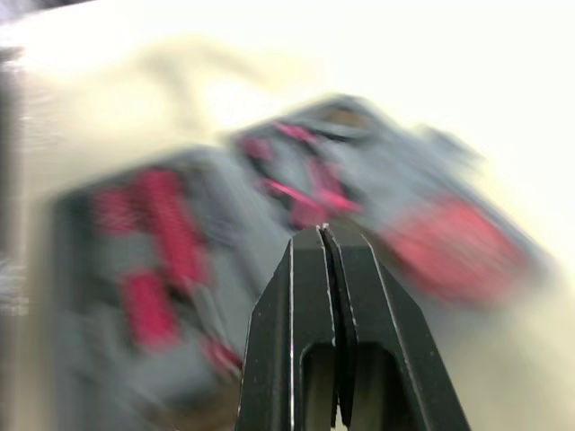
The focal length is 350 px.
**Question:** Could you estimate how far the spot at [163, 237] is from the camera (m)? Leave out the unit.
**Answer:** 0.216

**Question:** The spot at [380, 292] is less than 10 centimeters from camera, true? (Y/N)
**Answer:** Y

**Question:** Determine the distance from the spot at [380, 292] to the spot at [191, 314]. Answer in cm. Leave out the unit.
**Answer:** 14.2

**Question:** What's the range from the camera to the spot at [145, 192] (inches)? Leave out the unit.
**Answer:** 9.5

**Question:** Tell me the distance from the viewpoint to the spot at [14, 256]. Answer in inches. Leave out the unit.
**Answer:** 9.1

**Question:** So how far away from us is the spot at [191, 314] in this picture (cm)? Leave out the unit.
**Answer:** 18.4

